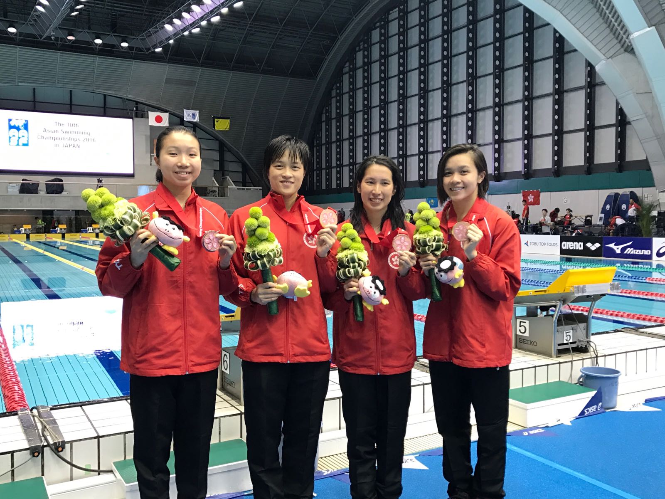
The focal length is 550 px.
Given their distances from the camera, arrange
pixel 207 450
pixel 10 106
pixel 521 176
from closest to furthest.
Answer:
pixel 207 450 < pixel 521 176 < pixel 10 106

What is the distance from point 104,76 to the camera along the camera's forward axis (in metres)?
28.3

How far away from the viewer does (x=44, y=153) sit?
27.9 meters

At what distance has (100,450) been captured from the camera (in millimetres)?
2795

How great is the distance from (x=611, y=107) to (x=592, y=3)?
14.5ft

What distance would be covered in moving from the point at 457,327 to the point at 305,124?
105 ft

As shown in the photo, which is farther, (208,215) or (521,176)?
(521,176)

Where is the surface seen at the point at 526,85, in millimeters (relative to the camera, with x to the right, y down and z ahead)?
(6813, -5761, 19391)

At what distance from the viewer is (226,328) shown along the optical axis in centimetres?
427

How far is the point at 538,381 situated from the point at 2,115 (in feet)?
96.8

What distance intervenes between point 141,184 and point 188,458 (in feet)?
97.7

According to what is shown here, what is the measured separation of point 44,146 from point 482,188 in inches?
1178

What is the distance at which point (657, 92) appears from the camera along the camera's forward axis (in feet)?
42.9

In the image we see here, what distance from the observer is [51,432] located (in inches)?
109

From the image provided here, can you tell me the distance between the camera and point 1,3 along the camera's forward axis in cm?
2380

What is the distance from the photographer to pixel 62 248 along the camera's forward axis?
2089cm

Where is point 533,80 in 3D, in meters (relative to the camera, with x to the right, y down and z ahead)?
(7.05, -5.94, 19.39)

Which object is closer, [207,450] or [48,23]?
[207,450]

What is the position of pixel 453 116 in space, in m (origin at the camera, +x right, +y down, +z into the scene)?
(4.95, -5.44, 22.62)

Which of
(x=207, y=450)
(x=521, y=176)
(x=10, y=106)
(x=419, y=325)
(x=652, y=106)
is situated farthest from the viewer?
(x=10, y=106)

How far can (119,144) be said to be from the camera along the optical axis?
2950cm

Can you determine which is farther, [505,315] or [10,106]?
[10,106]

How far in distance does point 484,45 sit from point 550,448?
802 inches
